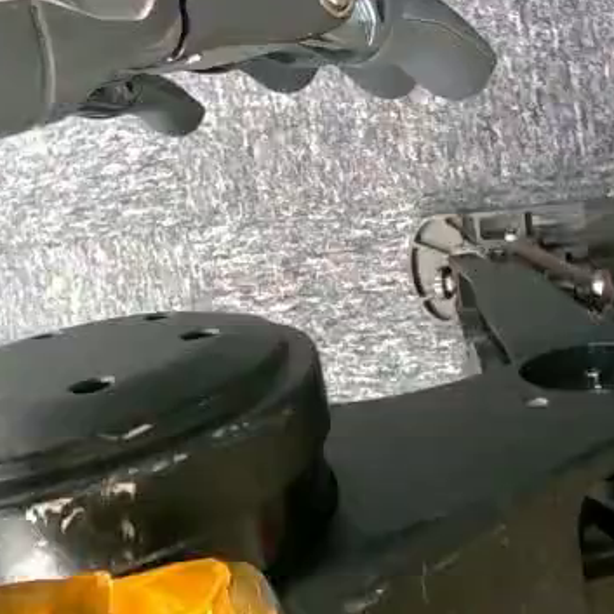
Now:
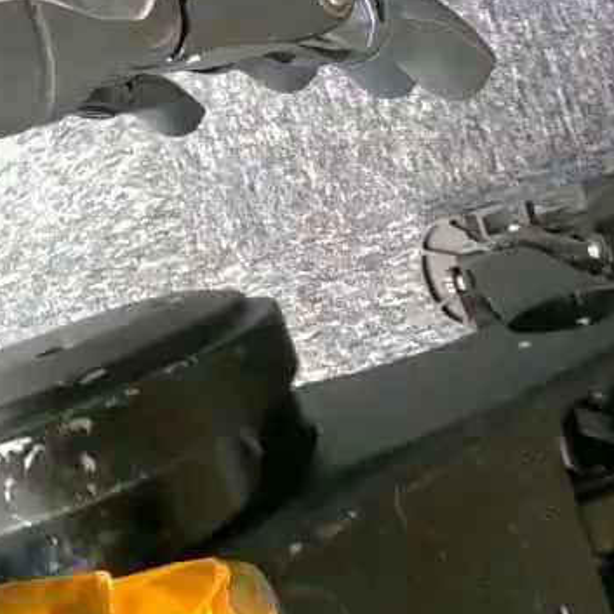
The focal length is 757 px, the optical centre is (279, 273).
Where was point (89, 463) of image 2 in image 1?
[129, 530]
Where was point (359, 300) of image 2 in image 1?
[342, 280]
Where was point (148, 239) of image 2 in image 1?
[137, 186]
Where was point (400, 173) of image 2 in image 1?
[403, 161]
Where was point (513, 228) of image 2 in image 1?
[510, 238]
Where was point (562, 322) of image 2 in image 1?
[570, 371]
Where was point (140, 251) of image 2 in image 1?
[126, 196]
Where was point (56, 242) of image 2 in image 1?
[41, 173]
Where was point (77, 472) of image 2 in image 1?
[116, 539]
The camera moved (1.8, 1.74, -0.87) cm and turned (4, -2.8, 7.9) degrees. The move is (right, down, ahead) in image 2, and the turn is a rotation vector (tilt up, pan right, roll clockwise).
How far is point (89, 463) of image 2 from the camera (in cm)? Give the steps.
Same point in image 1: (129, 530)
Lens distortion: small
Without the rotation = (129, 530) rotated by (-4, 2.8, -7.9) degrees = (204, 604)
Shift in y = 604 - 463 = 141 px
Pixels from centre = 604 - 273 = 331 px
Depth = (focal length × move down - pixels from centre × move ahead) / shift = (757 × 1.74 - 331 × (-0.87)) / 141 = (1317.18 - (-287.97)) / 141 = 1605.15 / 141 = 11.4 cm
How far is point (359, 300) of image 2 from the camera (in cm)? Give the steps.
Same point in image 1: (342, 280)
Lens distortion: small
Without the rotation = (342, 280) rotated by (-4, 2.8, -7.9) degrees = (384, 322)
Shift in x = 384 - 359 = 25 px
Pixels from centre = 384 - 279 = 105 px
Depth = (focal length × move right - pixels from centre × move ahead) / shift = (757 × 1.8 - 105 × (-0.87)) / 25 = (1362.6 - (-91.35)) / 25 = 1453.95 / 25 = 58.2 cm
